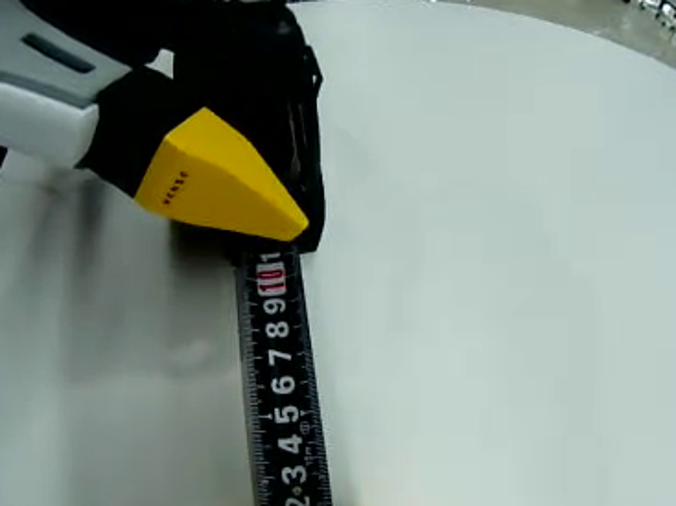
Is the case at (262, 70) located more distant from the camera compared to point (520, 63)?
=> No
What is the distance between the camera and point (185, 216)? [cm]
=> Around 10.5 cm
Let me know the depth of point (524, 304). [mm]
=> Around 151 mm
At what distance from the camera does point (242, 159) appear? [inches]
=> Around 4.0 in
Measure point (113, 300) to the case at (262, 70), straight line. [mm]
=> Around 113 mm
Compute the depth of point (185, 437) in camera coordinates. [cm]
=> Around 12.1 cm
